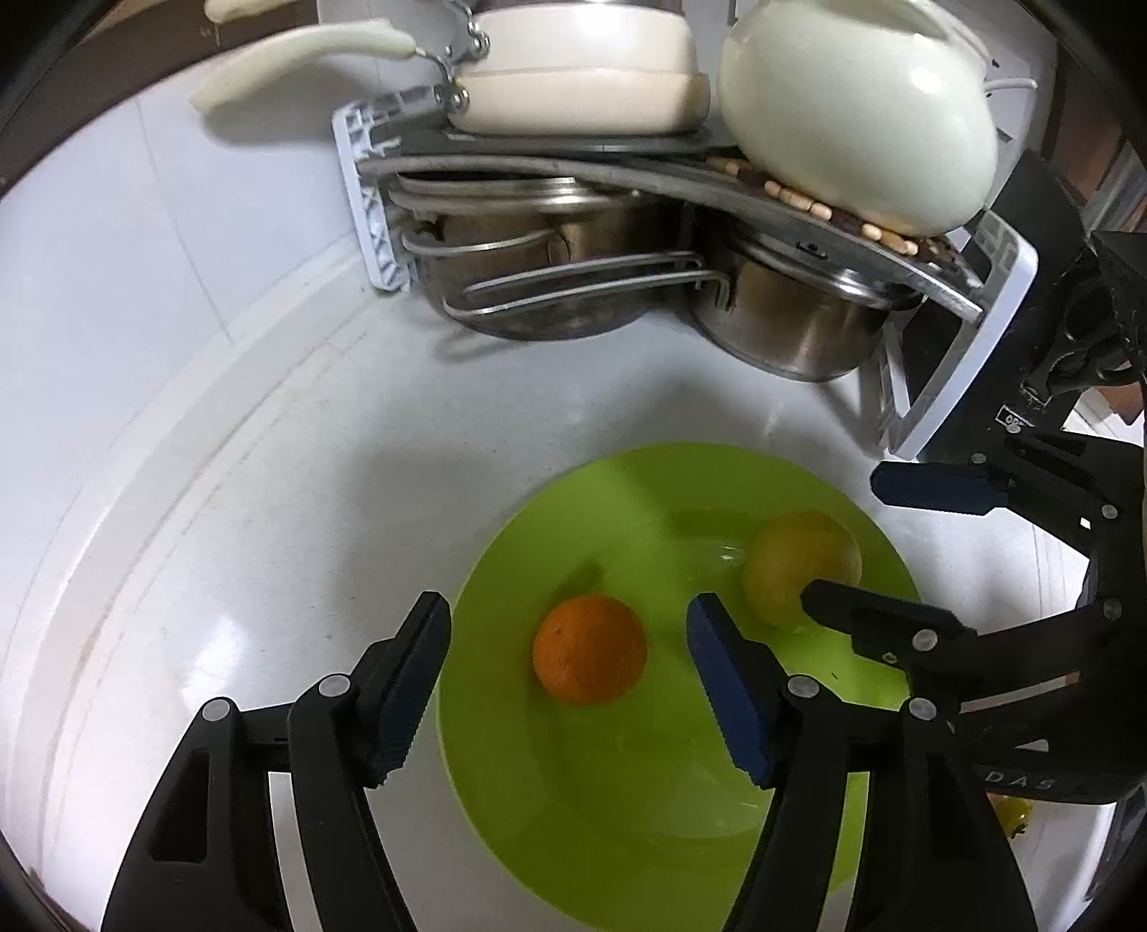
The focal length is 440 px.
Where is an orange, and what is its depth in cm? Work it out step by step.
Pixel: (591, 642)
Endpoints: (532, 655), (646, 644)
Apparent size = sqrt((646 - 532)**2 + (655 - 644)**2) = 115 px
Actual size ~ 3.9 cm
Depth = focal length * actual size / apparent size = 440 * 3.9 / 115 = 14.9 cm
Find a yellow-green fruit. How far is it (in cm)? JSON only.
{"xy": [798, 548], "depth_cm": 14.7}
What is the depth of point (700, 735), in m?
0.148
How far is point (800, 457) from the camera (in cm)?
23.1
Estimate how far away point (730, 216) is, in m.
0.217
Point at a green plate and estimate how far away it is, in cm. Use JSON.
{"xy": [623, 814], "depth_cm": 13.0}
